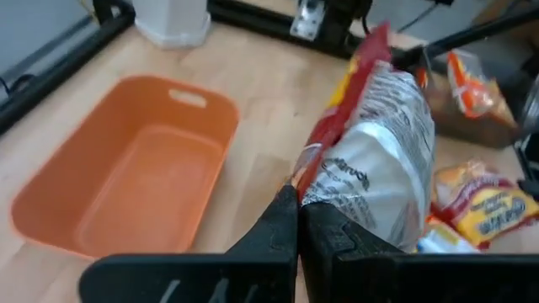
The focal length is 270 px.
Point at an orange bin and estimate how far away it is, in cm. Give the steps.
Pixel: (113, 200)
Endpoints: (90, 257), (157, 78)
Size in pixels = sqrt((157 - 90)**2 + (257 - 78)**2) = 191 px
Physical size ~ 20.3 cm
Distance from the camera = focal length * physical size / size in pixels = 270 * 20.3 / 191 = 28.7 cm
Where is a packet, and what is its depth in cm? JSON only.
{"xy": [482, 204], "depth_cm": 34.1}
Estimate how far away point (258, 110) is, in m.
0.42
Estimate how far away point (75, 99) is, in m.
0.38
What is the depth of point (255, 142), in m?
0.39
